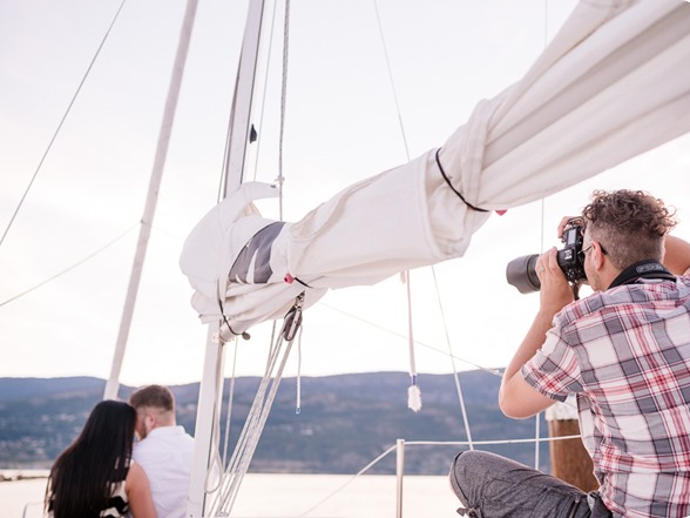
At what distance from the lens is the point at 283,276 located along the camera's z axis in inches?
58.0

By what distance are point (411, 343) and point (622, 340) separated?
876mm

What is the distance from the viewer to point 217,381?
74.5 inches

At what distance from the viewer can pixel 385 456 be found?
223 centimetres

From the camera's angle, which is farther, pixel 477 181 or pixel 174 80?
pixel 174 80

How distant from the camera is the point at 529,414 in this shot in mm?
1007

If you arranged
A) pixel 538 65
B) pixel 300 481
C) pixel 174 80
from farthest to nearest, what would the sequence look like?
1. pixel 300 481
2. pixel 174 80
3. pixel 538 65

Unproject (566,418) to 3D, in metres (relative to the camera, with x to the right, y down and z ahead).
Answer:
(1.27, 0.91, 3.20)

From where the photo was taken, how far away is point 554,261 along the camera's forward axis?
3.42 feet

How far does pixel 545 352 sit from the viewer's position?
932 mm

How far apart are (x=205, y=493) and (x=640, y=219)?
4.74ft

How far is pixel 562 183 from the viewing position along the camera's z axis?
0.83 metres

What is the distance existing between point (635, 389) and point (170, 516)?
1.50m

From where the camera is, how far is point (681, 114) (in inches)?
27.7

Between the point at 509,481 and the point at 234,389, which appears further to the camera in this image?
the point at 234,389

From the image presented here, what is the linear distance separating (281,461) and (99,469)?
2175 centimetres

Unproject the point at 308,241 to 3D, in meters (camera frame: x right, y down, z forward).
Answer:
(-0.08, -0.04, 1.25)

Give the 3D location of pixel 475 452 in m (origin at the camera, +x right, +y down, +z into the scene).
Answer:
(0.27, 0.39, 1.13)

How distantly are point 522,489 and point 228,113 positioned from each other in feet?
6.34

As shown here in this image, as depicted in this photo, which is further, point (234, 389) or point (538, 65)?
point (234, 389)

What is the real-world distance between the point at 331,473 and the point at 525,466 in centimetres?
2667

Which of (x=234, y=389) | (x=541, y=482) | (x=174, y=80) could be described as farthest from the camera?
(x=174, y=80)

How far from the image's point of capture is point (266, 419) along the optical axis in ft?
5.80
